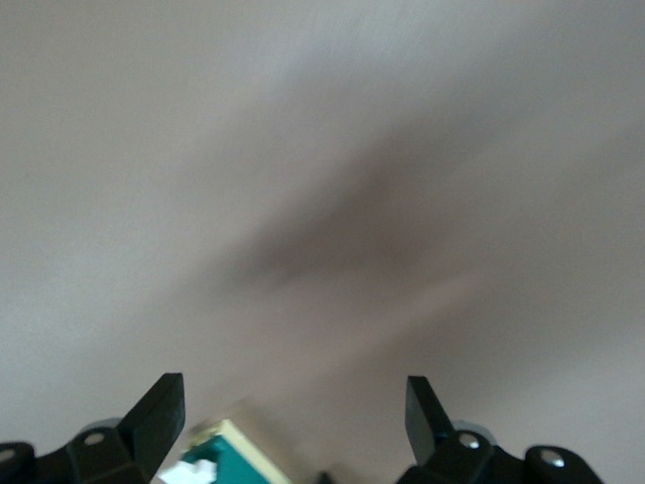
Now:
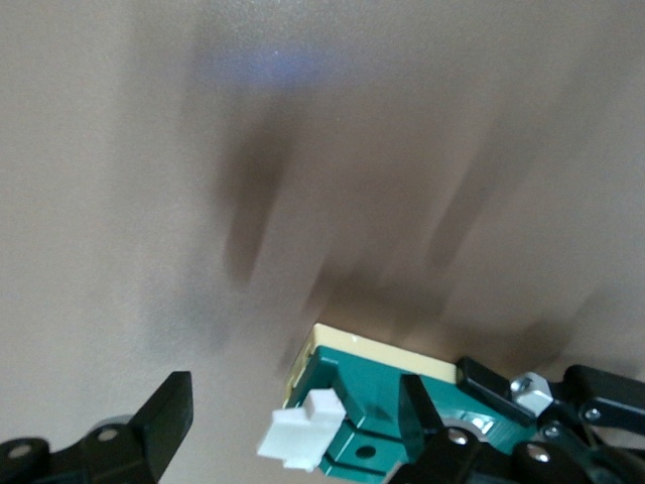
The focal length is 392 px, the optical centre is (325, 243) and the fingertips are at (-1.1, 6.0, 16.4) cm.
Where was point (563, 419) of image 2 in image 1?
out of view
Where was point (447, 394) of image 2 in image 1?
out of view
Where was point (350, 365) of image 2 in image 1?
[230, 456]
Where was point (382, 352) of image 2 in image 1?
[251, 453]
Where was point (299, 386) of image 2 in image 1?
[198, 448]
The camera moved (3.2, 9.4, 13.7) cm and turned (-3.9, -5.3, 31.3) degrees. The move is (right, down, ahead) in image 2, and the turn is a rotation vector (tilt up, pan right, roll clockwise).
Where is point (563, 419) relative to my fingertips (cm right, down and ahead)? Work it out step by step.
In image 1: out of view, so can't triangulate
Depth by eye: about 17.5 cm
Right of the camera: about 10.8 cm
Down from the camera: about 8.0 cm
Offset = (right, down, depth) - fingertips = (10.8, 8.0, 17.5) - (-1.1, 6.0, 16.4) = (11.9, 2.0, 1.1) cm
Is that point where the fingertips would close? no
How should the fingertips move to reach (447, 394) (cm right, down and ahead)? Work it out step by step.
In image 1: out of view, so can't triangulate
Depth by eye: about 17.7 cm
Right of the camera = (x - centre x) * depth / focal length = (447 - 325) * 17.7 / 392 = 5.5 cm
Down from the camera = (y - centre y) * depth / focal length = (394 - 243) * 17.7 / 392 = 6.8 cm
Offset = (right, down, depth) - fingertips = (5.5, 6.8, 17.7) - (-1.1, 6.0, 16.4) = (6.6, 0.8, 1.3) cm
Is that point where the fingertips would close? no
